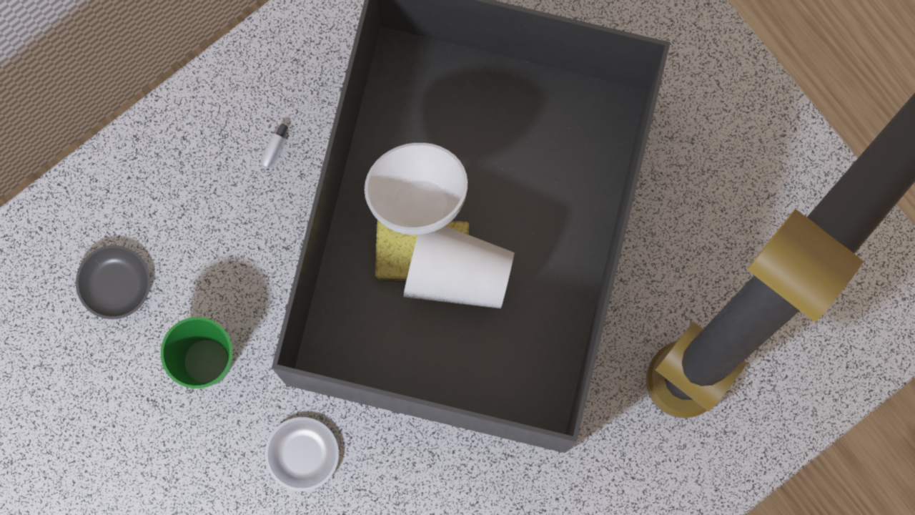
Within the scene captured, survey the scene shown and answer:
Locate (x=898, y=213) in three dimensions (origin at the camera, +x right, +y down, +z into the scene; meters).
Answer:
(0.467, -0.047, 2.537)

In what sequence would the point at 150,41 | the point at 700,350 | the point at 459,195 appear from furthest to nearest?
the point at 150,41
the point at 459,195
the point at 700,350

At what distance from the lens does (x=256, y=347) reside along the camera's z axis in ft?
8.249

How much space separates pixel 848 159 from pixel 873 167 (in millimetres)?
650

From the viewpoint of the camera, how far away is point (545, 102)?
2.547 metres

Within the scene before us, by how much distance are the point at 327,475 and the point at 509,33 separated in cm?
49.3

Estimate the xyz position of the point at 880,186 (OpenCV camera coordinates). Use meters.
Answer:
(0.334, -0.056, 1.890)

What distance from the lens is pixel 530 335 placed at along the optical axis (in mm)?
2515

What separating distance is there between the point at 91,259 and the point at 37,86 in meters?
0.647

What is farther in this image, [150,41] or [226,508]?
[150,41]

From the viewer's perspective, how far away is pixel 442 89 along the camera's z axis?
8.361 ft

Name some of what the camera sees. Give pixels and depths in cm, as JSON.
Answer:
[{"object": "bowl", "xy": [302, 454], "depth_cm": 249.6}, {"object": "plug", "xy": [274, 146], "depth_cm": 252.6}]

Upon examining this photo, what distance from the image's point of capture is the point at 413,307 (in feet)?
8.260

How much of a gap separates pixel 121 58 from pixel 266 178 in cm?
78.1

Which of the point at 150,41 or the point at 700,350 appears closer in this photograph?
the point at 700,350

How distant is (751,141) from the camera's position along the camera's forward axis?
2546 millimetres

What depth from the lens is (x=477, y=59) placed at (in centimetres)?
255.3

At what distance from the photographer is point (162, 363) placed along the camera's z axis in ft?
7.893
